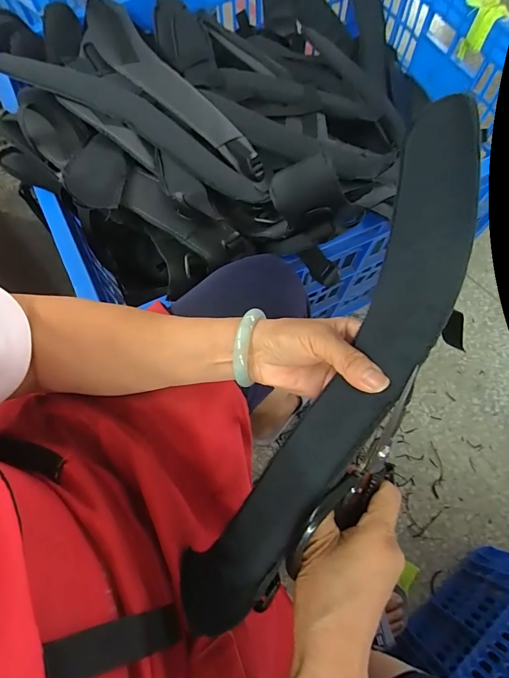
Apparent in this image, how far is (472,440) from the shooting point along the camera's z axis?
0.78 m

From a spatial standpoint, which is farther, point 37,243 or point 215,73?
point 37,243

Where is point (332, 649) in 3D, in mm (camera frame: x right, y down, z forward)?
(49, 196, 230)

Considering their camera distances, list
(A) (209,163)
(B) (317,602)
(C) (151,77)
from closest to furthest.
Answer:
(B) (317,602) → (A) (209,163) → (C) (151,77)

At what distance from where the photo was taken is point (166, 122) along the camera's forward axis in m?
0.50

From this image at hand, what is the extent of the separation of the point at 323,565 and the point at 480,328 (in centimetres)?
80.3

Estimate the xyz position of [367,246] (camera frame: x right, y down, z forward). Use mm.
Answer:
(186, -152, 600)

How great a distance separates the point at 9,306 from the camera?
0.986ft

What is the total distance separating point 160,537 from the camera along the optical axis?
0.30m

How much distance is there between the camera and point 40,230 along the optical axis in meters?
1.01

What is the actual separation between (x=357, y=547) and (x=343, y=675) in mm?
72

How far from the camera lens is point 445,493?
74.3 centimetres

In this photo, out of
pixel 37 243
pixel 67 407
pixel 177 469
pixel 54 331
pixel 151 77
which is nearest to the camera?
pixel 54 331

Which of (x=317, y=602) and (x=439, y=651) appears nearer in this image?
(x=317, y=602)

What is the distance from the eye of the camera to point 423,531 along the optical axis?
2.365 ft

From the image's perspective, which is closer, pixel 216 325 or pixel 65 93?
pixel 216 325

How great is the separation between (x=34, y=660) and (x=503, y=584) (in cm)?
69.4

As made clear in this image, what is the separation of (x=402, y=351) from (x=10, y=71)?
622 millimetres

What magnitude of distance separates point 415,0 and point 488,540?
3.576 feet

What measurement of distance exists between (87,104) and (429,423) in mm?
845

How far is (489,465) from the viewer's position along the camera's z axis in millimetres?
758

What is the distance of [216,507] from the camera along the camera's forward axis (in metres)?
0.38

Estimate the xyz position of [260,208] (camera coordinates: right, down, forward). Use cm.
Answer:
(0.8, -16.4, 45.6)
